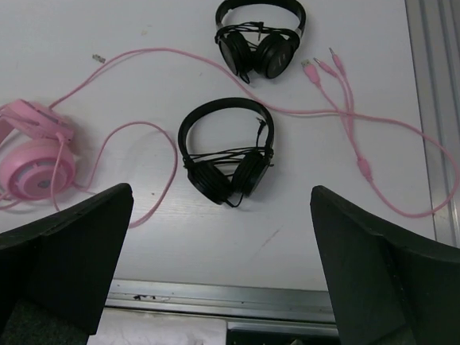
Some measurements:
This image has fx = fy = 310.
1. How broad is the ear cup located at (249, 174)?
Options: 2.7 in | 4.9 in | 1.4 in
1.4 in
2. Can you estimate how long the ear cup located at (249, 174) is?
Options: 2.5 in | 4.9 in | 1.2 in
2.5 in
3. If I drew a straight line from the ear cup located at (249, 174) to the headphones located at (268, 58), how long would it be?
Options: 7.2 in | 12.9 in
7.2 in
